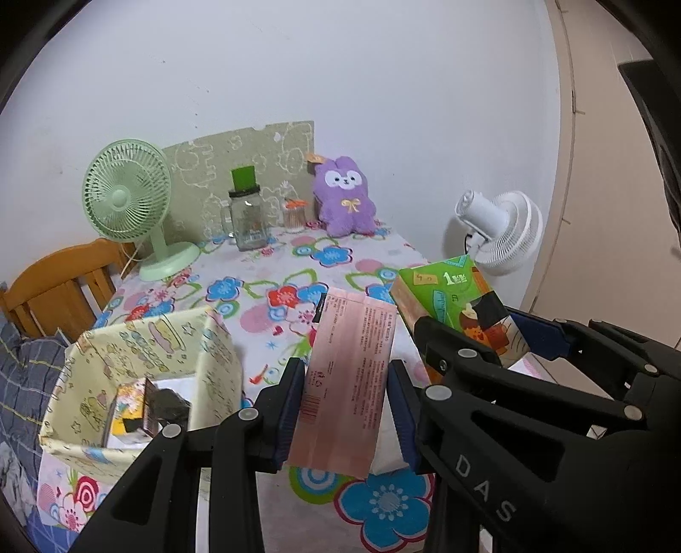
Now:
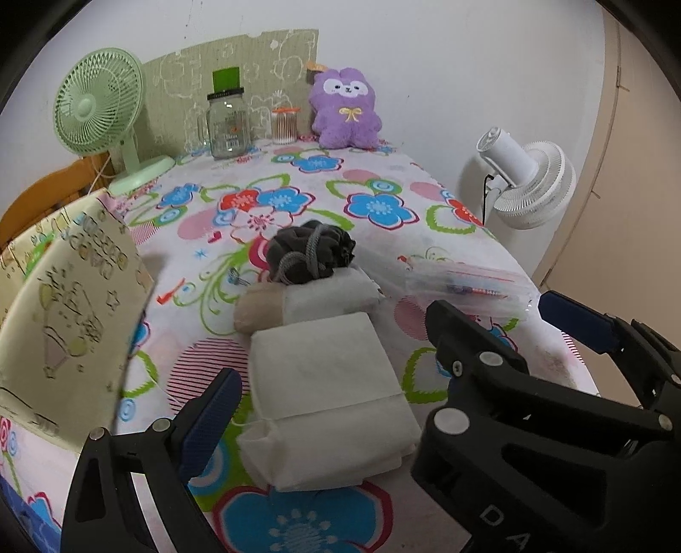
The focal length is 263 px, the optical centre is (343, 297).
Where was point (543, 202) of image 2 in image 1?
[517, 248]
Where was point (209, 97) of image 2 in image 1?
[230, 194]
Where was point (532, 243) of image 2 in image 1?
[514, 281]
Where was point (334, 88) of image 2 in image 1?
[334, 180]
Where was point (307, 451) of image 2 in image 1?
[388, 448]
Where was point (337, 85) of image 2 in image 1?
[336, 178]
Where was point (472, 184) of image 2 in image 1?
[454, 244]
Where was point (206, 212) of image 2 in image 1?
[258, 307]
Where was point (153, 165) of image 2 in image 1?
[182, 253]
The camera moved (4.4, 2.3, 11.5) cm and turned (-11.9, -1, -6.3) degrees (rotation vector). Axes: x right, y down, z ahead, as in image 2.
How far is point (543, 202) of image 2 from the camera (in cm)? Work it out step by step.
Same point in image 1: (517, 248)
Lens distortion: too large to triangulate
Depth ≈ 44.5 cm
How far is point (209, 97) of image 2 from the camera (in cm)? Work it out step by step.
Same point in image 1: (230, 194)
Lens distortion: too large to triangulate
Depth ≈ 32.4 cm
